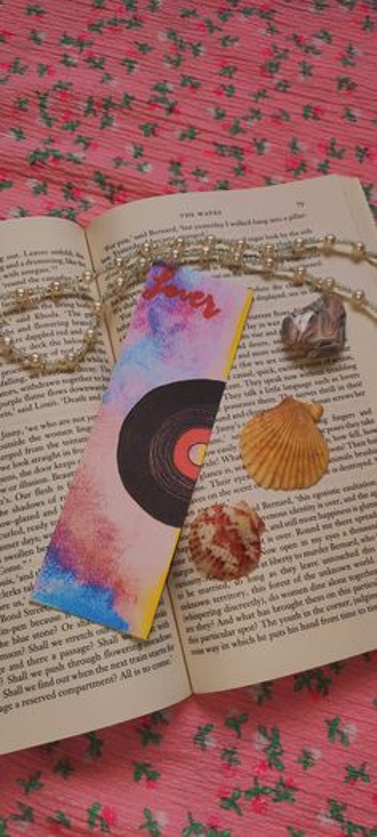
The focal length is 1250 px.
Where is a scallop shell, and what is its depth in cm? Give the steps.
Location: (285, 446)
Endpoints: (264, 487), (307, 404)
Size in pixels = sqrt((307 - 264)**2 + (487 - 404)**2) = 93 px
True size ~ 3.9 cm
Depth = focal length * true size / size in pixels = 1250 * 3.9 / 93 = 52.4 cm
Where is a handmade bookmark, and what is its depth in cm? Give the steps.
Location: (144, 452)
Endpoints: (87, 618), (202, 273)
Size in pixels = sqrt((202 - 87)**2 + (618 - 273)**2) = 364 px
True size ~ 15.0 cm
Depth = focal length * true size / size in pixels = 1250 * 15.0 / 364 = 51.5 cm
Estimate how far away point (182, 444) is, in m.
0.52
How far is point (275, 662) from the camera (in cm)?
49.3
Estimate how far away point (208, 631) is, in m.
0.50
